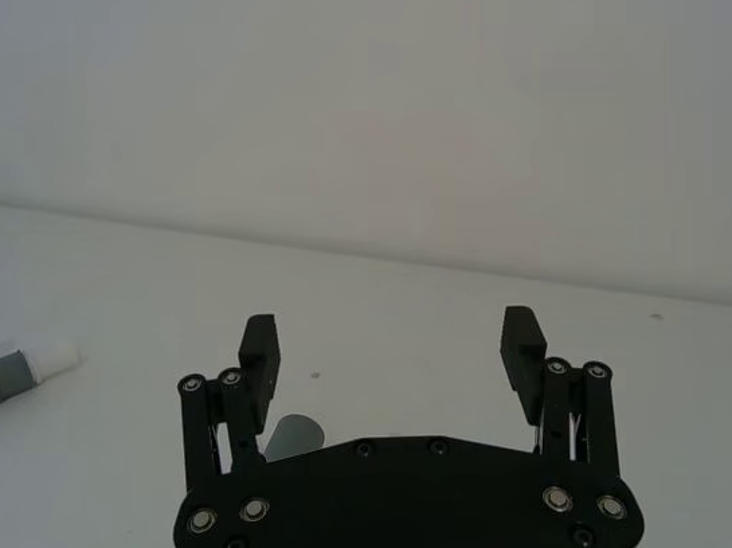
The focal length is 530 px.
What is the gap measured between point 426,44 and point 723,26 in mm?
182

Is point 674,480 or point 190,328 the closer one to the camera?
point 674,480

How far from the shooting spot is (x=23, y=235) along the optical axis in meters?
0.496

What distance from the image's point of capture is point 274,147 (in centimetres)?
44.6

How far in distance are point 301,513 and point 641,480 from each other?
8.27 inches

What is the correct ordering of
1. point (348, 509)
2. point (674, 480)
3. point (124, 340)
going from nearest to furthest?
point (348, 509) < point (674, 480) < point (124, 340)

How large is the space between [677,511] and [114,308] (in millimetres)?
379

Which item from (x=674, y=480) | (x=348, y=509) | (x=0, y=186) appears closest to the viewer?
(x=348, y=509)

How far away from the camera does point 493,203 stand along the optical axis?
40.7 centimetres

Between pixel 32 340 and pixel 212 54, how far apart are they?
0.254m

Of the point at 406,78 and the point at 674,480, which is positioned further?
the point at 406,78

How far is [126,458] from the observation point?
0.291 meters

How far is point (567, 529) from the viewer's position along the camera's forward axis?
0.101 metres

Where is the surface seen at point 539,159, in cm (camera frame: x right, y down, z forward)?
(12.6, -8.4, 38.0)

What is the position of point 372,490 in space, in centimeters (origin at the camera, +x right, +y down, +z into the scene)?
(0.1, 4.5, 10.9)

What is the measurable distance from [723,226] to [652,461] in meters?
0.195

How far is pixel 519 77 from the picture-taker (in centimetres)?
35.7

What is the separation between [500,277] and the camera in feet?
1.392

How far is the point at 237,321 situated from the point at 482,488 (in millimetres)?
297

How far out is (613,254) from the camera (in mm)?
394

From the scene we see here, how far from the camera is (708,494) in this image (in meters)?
0.244

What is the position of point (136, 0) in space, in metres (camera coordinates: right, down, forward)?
(-0.182, -0.217, 0.412)
